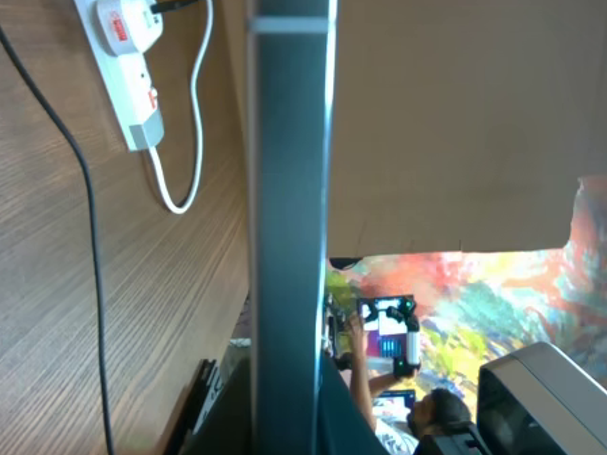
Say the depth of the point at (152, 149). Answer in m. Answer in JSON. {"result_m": 0.490}
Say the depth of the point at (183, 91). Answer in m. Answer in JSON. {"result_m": 0.602}
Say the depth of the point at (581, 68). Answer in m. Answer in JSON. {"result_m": 0.755}
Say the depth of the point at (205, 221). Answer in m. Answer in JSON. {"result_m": 0.672}
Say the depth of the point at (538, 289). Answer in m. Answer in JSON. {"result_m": 2.479}
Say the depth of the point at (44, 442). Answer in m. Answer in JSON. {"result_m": 0.326}
